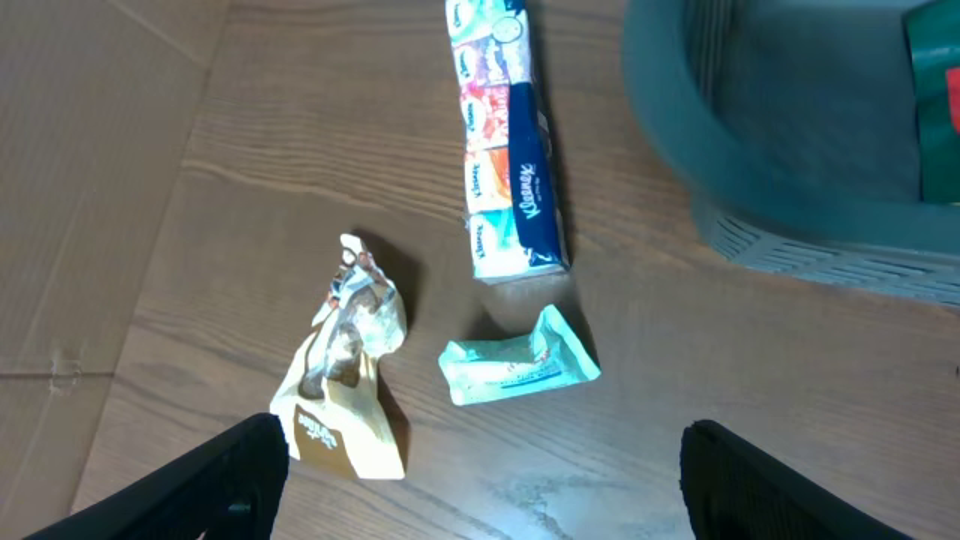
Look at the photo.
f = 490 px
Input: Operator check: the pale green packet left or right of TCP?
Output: right
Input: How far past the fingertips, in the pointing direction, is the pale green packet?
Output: 23.3 centimeters
